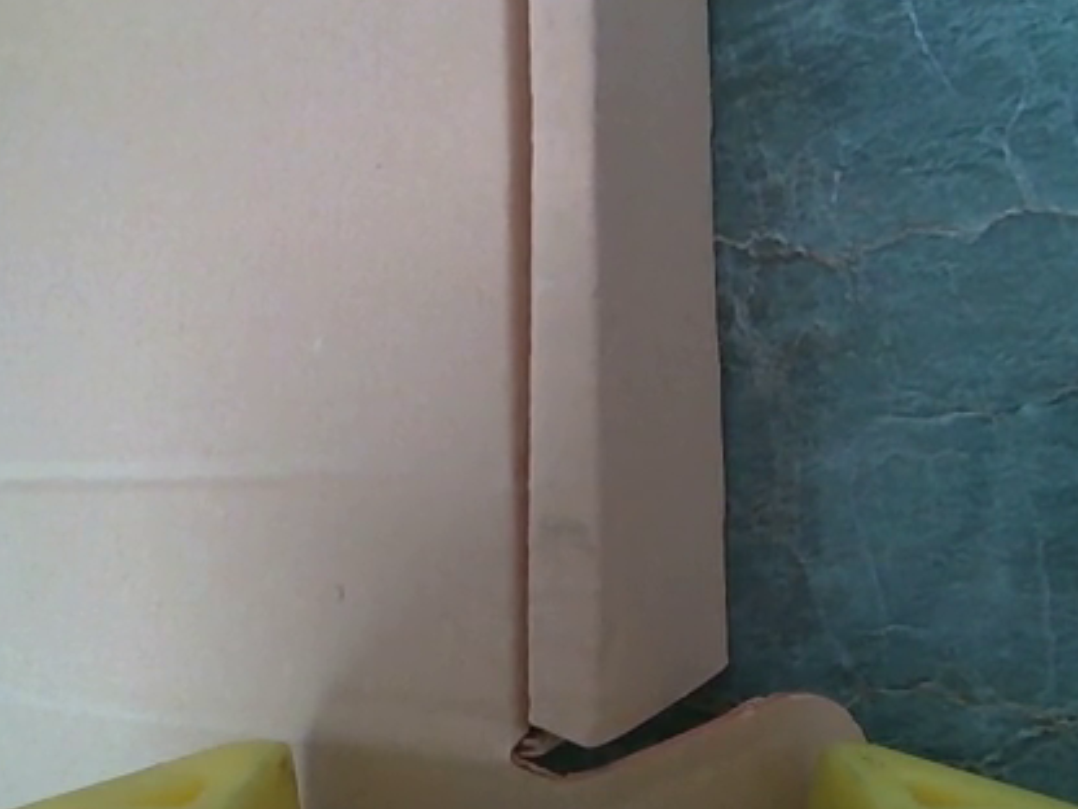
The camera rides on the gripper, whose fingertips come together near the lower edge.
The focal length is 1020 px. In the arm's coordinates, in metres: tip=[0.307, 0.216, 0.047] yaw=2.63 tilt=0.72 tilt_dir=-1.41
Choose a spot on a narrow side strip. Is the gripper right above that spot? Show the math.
Narrow side strip: pixel (618, 312)
Where the gripper would land: (553, 790)
Gap right in the image ~ 0.007 m
Gap up in the image ~ 0.044 m
Image right, in the arm's axes = (cos(yaw), sin(yaw)) = (cos(2.63), sin(2.63)) = (-0.872, 0.490)
Image up, in the arm's axes = (-sin(yaw), cos(yaw)) = (-0.490, -0.872)
Move = gap right * image right + gap up * image up = 0.007 * (-0.872, 0.490) + 0.044 * (-0.490, -0.872) = (-0.028, -0.035) m
Goal = tip + move = (0.307, 0.216) + (-0.028, -0.035) = (0.279, 0.181) m
Distance to move = sqrt((-0.028)**2 + (-0.035)**2) = 0.045 m
Lined up (within 0.02 m)? 0.045 >= 0.02, so no
